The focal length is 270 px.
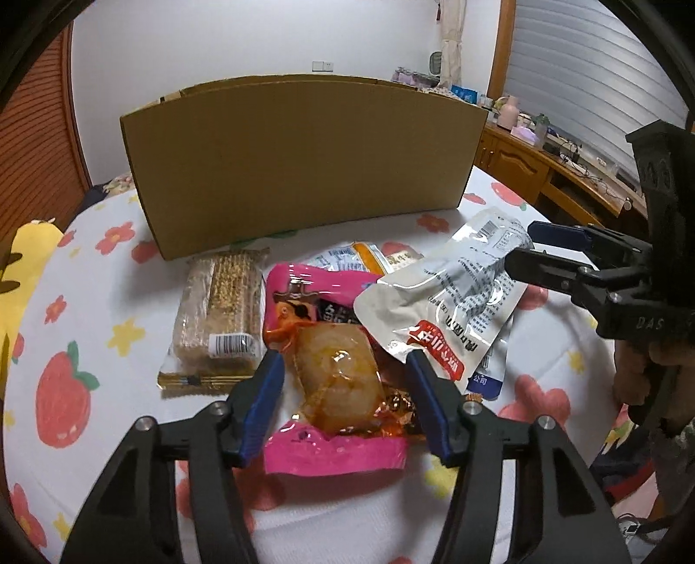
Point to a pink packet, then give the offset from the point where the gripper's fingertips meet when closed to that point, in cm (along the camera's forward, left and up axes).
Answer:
(329, 373), offset (-3.0, 0.6, 0.1)

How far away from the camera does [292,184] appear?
0.598ft

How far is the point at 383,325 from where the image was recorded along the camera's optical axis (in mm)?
131

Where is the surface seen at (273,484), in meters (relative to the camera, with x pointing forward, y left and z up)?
(0.091, 0.032, -0.087)

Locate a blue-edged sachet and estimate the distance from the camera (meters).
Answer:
(486, 378), 0.133 meters

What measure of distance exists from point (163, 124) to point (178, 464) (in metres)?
0.186

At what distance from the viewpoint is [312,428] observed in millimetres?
93

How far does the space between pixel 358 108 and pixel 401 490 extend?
225mm

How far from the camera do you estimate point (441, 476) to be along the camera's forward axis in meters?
0.098

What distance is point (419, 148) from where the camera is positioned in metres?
0.199

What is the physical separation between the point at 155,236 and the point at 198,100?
0.343 ft

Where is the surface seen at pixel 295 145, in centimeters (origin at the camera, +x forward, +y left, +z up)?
(16.0, 3.4, 9.6)

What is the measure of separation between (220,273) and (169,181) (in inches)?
2.96

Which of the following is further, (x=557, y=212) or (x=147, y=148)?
(x=557, y=212)

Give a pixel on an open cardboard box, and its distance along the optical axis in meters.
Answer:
[303,165], 0.174 meters

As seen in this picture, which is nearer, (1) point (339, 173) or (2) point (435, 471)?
(2) point (435, 471)

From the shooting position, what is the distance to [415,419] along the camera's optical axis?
0.107 meters

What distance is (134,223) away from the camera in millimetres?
214

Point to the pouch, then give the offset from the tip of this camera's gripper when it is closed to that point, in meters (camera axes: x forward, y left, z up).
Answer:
[443,295], offset (0.009, -0.054, 0.030)

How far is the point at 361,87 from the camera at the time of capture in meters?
0.142

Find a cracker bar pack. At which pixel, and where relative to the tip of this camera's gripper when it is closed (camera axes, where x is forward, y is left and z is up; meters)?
(216, 313), offset (-0.003, 0.067, 0.022)

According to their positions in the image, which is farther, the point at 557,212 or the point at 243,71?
the point at 243,71
